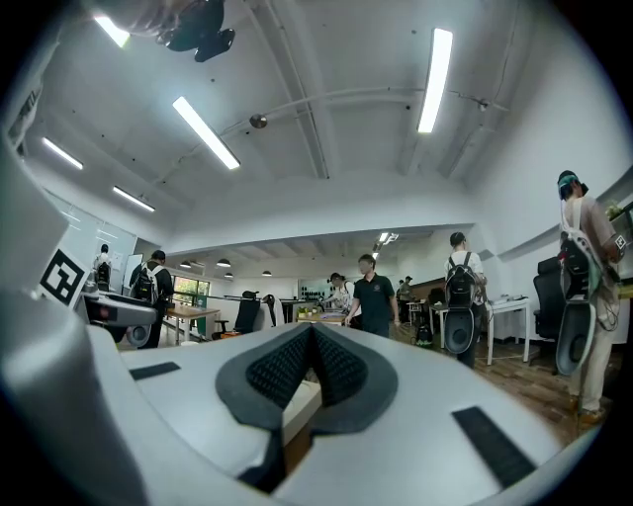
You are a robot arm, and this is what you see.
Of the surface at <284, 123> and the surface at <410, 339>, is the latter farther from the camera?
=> Yes.
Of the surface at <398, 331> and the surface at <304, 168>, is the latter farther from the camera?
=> No.
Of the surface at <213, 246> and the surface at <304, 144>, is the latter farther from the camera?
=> No.
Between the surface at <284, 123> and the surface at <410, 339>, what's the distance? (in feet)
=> 16.0
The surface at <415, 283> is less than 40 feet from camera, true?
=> Yes.
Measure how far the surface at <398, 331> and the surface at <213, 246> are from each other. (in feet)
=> 17.6
